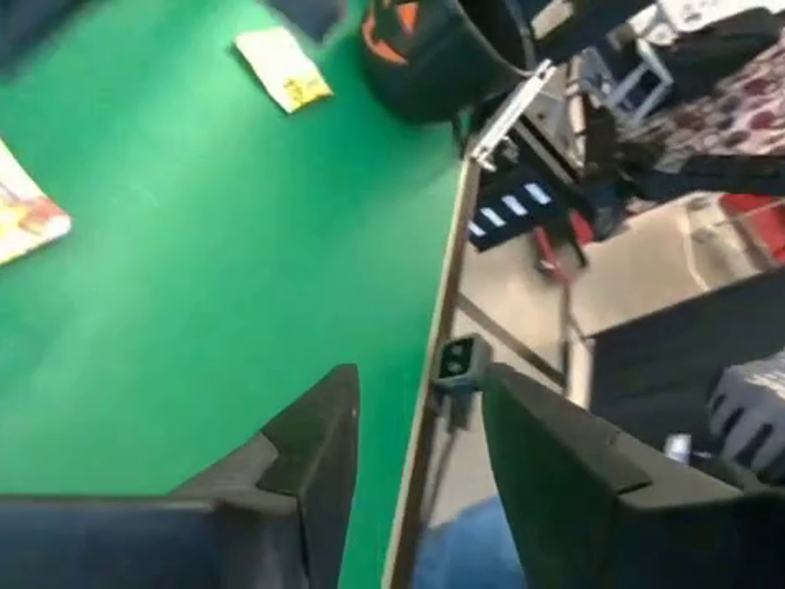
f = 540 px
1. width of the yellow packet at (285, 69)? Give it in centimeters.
7.5
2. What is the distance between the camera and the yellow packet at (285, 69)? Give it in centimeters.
49.2
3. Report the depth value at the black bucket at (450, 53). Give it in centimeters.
50.0
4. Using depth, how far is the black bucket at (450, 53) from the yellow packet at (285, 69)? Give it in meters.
0.155
